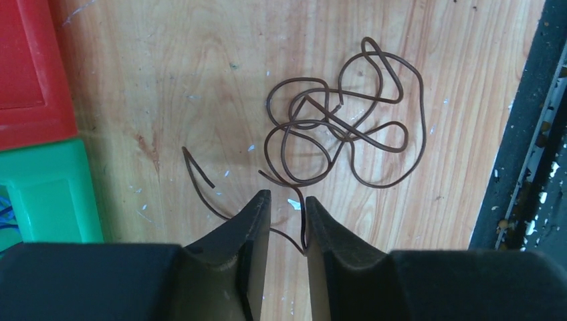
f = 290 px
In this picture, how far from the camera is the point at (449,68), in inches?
6.0 in.
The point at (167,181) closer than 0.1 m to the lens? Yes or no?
No.
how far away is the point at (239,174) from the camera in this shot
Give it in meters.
0.168 m.
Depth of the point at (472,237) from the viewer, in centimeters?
21.2 cm.
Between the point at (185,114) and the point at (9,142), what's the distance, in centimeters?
7.1 cm.
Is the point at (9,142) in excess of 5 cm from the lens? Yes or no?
Yes.
